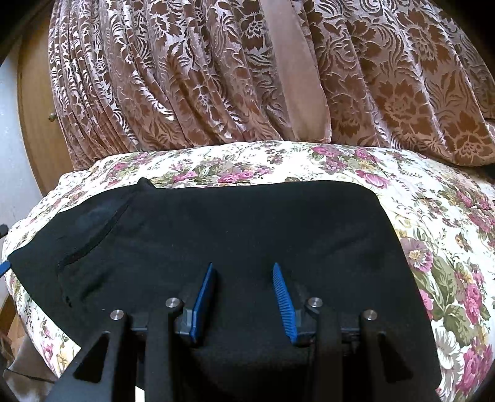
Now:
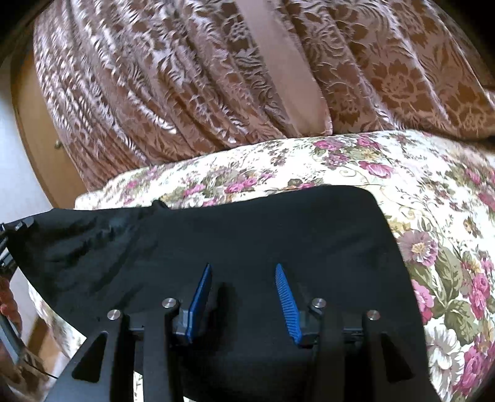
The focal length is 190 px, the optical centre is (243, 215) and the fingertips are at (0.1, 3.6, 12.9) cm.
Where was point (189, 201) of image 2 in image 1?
[179, 185]
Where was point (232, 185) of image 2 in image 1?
[226, 175]
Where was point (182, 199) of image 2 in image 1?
[172, 184]
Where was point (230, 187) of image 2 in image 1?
[224, 177]
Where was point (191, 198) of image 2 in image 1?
[182, 183]
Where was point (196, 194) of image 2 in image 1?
[187, 180]
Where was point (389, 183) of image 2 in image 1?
[385, 193]
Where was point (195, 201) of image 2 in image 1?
[185, 186]
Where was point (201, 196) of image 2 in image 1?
[192, 183]
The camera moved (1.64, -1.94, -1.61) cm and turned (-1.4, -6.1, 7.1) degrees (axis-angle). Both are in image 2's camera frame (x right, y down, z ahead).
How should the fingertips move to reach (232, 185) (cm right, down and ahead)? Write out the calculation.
Same point in image 1: (226, 175)
Lens distortion: small
Without the rotation = (226, 175) rotated by (1.4, 6.1, -7.1) degrees = (241, 172)
Disparity in y = 172 - 185 = -13 px
Pixels from centre = 172 - 215 = -43 px
Depth = (focal length × move down - pixels from centre × move ahead) / disparity = (190 × (-1.94) - (-43) × (-1.61)) / (-13) = (-368.6 - 69.23) / (-13) = -437.83 / (-13) = 33.7 cm
Right of the camera ≈ -2.0 cm
Down from the camera ≈ -5.5 cm
From the fingertips = (right, down, depth) - fingertips = (-2.0, -5.5, 33.7) - (0.1, 3.6, 12.9) = (-2.1, -9.1, 20.8) cm
Would closing now pinch that exact spot? no
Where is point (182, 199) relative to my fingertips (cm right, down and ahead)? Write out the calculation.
Same point in image 1: (172, 184)
Lens distortion: too large to triangulate
Estimated depth ≈ 34.6 cm
Right of the camera ≈ -11.6 cm
Down from the camera ≈ -3.0 cm
From the fingertips = (right, down, depth) - fingertips = (-11.6, -3.0, 34.6) - (0.1, 3.6, 12.9) = (-11.7, -6.6, 21.7) cm
Would closing now pinch that exact spot? no
